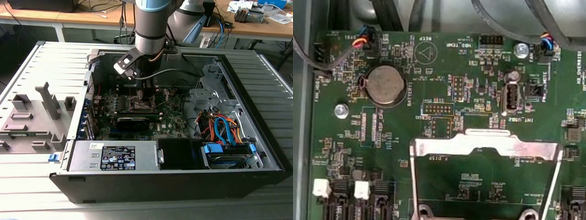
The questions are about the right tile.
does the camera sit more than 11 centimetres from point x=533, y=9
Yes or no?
yes
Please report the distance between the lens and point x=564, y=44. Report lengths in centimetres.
~18 centimetres
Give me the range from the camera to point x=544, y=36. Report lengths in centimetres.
~18 centimetres
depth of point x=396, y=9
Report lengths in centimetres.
~22 centimetres
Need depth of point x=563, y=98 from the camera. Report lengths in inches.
~8 inches
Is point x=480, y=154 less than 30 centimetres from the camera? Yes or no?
yes
